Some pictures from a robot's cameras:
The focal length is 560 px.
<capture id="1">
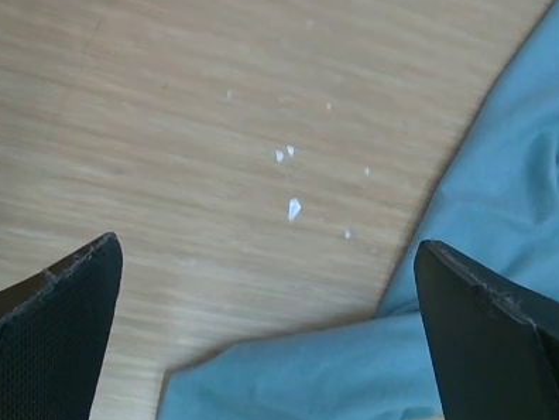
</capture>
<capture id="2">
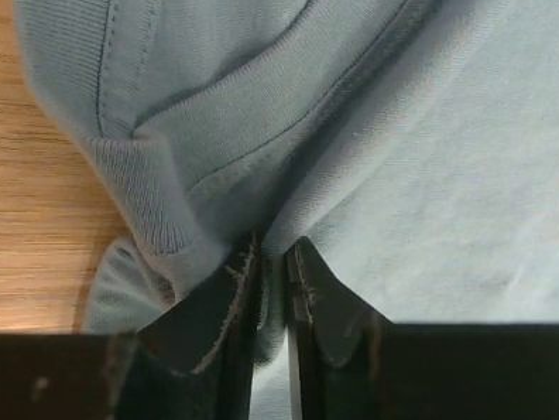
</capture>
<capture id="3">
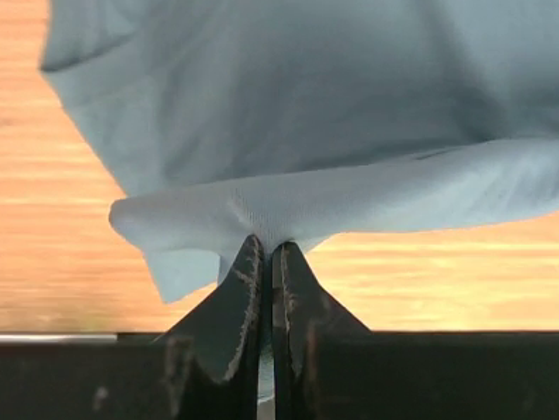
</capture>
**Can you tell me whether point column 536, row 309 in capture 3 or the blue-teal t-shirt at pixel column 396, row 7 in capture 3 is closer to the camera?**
the blue-teal t-shirt at pixel column 396, row 7 in capture 3

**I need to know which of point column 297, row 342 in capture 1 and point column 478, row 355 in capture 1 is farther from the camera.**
point column 297, row 342 in capture 1

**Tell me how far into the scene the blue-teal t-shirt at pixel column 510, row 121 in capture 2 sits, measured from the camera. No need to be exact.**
165 mm

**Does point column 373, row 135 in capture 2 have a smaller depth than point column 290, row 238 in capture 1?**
yep

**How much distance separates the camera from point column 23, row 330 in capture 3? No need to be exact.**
388 mm

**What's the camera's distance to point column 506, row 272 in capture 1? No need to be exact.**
443 mm

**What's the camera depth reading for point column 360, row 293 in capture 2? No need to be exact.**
174 mm

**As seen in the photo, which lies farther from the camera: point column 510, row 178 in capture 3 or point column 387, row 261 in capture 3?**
point column 387, row 261 in capture 3

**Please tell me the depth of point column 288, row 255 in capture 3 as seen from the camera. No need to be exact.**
128 mm

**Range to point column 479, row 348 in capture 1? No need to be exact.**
106 mm

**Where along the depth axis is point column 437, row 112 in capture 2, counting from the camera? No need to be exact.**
151 mm

